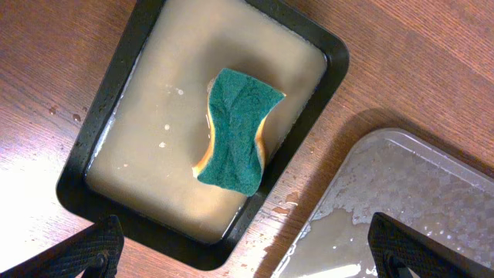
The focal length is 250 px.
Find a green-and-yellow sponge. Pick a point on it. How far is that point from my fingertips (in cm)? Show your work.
Where the fingertips would meet: pixel (245, 228), depth ≈ 9.5 cm
Green-and-yellow sponge: pixel (235, 127), depth ≈ 24.5 cm
Ahead = object depth - fingertip depth = 24.5 - 9.5 = 15.0 cm
Right of the fingertips ≈ -1.1 cm
Down from the fingertips ≈ -4.5 cm
Distance = √(ahead² + right² + down²) = √(15.0² + (-1.1)² + (-4.5)²) = 15.7 cm
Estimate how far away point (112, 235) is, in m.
0.09
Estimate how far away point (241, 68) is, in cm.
26.0
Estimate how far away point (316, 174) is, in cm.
29.3
